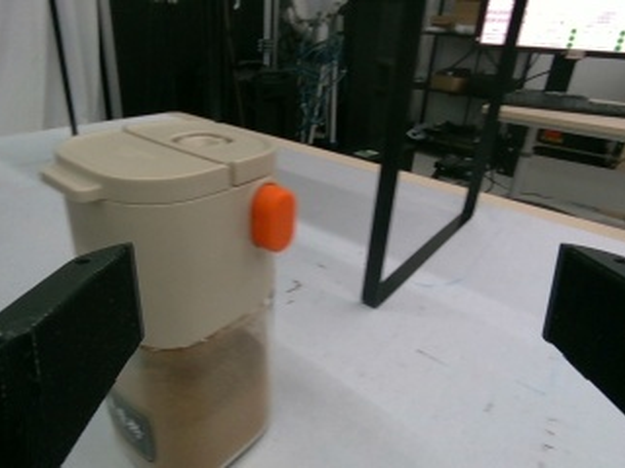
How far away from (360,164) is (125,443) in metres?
0.440

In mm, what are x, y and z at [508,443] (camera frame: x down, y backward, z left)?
(95, -193, -89)

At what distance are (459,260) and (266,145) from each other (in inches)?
9.93

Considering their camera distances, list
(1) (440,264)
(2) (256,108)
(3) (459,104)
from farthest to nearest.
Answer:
(3) (459,104) → (2) (256,108) → (1) (440,264)

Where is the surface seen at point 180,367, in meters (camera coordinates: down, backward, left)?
(0.042, -0.132, 0.041)

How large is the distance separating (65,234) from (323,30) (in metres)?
2.411

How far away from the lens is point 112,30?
70.54 inches

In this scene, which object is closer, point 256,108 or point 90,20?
point 90,20

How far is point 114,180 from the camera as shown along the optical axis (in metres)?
0.106

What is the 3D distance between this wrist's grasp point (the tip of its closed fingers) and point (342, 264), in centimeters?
21.2

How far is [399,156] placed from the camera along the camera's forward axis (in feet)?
0.756

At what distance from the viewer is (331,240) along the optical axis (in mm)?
356

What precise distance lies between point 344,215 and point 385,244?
0.495 ft

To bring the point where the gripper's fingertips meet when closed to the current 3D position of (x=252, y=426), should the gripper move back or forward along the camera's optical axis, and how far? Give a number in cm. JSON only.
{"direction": "forward", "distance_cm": 5.7}

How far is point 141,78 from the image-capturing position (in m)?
1.950

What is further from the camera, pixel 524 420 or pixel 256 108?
pixel 256 108

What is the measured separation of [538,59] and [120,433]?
3.251 meters

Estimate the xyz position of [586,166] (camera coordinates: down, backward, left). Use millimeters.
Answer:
(-244, -1548, -993)

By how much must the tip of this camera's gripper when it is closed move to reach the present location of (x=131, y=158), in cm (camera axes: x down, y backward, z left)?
(-2.7, -0.5, 5.7)

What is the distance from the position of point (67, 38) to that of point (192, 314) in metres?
1.934

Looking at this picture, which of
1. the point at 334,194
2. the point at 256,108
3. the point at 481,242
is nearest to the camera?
the point at 481,242

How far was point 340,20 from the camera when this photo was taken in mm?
2456

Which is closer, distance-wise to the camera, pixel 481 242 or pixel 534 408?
pixel 534 408

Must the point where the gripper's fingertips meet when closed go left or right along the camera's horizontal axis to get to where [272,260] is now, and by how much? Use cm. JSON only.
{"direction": "left", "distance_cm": 2.0}

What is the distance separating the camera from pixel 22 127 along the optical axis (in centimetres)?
160.5

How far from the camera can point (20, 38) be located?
1.528m

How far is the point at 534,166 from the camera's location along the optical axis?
5.348 feet
